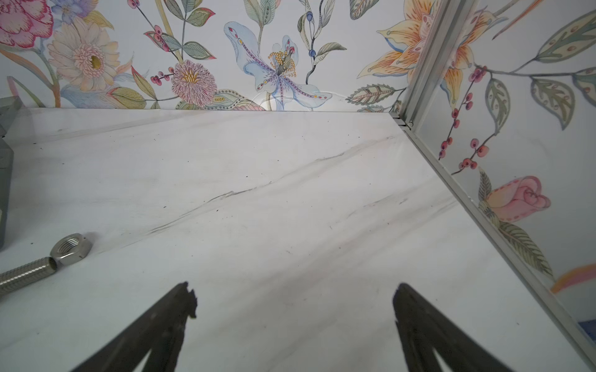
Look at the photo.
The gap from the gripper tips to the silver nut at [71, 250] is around 218 mm.
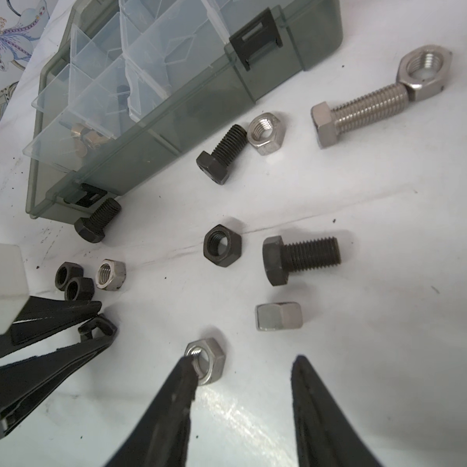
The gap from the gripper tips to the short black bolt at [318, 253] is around 69 mm.
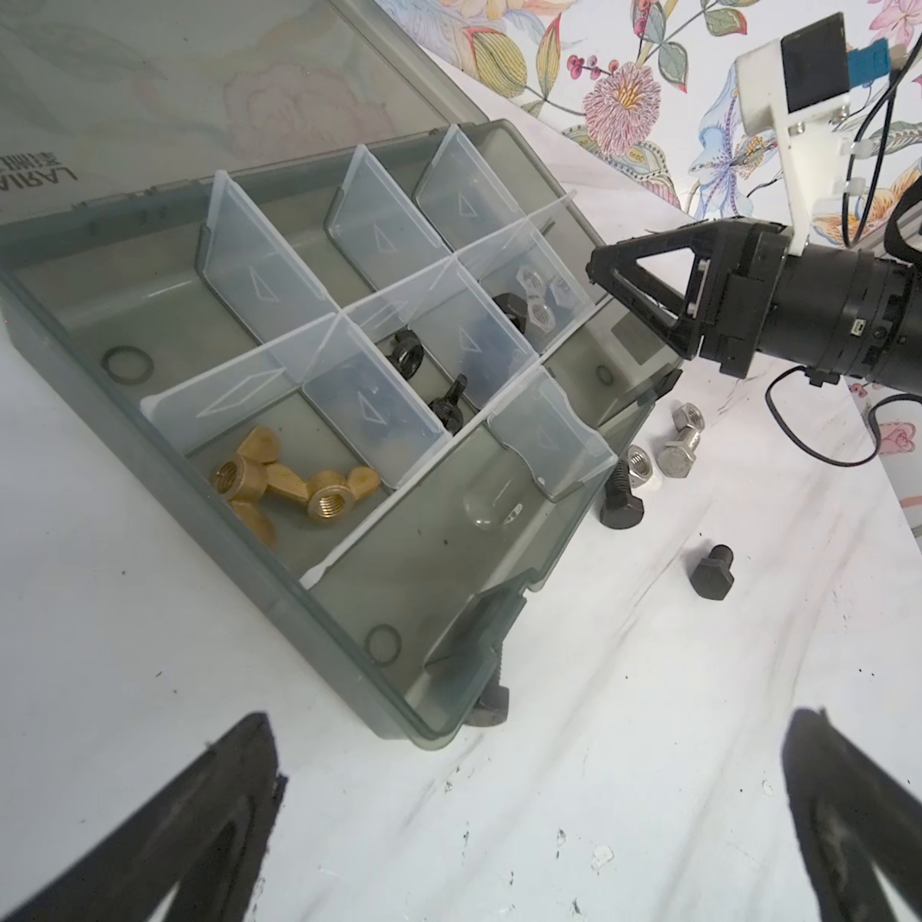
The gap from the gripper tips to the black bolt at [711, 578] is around 274 mm.
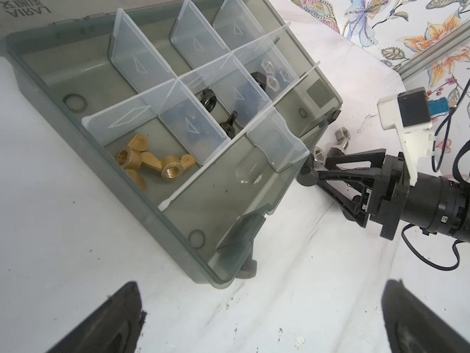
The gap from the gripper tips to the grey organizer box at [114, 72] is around 221 mm.
